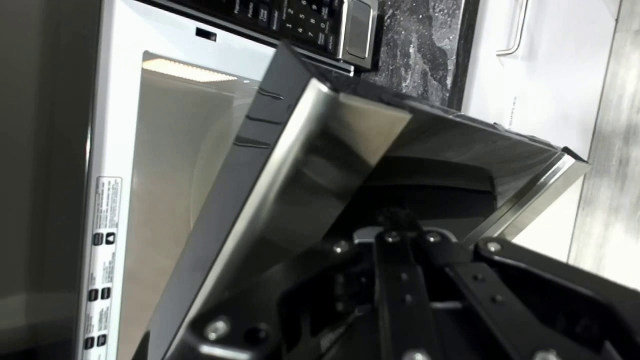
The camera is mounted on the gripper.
spatial distance the point at (113,313) to the point at (610,191) (m) = 1.191
front-most of the point at (610,191), the point at (587,293) = point at (587,293)
sensor-to-point at (113,313) distance (m) = 0.362
the point at (175,61) distance to camera (m) = 0.361
sensor-to-point at (523,92) distance (m) = 0.624
